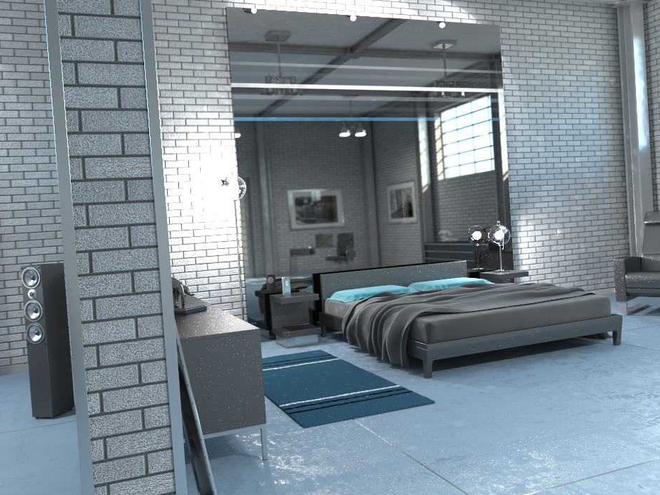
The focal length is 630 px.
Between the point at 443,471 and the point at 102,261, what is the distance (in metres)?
1.89

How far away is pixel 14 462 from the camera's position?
3.46 meters

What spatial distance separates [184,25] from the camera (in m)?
6.43

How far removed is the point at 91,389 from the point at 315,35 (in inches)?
221

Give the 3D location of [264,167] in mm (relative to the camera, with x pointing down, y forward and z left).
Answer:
(-838, 6599, 693)

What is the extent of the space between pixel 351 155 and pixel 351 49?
3.87 feet

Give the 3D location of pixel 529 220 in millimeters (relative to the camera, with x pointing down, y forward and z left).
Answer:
(-351, 8056, -2564)

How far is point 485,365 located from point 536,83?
15.1 ft

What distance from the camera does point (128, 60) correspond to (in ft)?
6.39

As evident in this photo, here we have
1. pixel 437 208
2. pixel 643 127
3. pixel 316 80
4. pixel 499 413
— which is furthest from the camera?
pixel 643 127

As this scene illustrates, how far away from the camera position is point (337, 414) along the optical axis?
3.91m

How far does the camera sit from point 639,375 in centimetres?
438

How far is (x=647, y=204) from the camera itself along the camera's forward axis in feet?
27.5

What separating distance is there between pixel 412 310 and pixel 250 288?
213cm

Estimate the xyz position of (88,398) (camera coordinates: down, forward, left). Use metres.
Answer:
(0.46, 1.92, 0.74)

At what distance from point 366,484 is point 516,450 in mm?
820

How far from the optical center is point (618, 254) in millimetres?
8615

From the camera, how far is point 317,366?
207 inches

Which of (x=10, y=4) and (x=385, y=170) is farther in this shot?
(x=385, y=170)

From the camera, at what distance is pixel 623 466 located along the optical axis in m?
2.87

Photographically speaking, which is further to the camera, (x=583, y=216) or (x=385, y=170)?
(x=583, y=216)

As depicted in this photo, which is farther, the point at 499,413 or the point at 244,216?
the point at 244,216

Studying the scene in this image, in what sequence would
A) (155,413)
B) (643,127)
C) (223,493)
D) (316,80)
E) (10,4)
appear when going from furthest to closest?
(643,127) → (316,80) → (10,4) → (223,493) → (155,413)
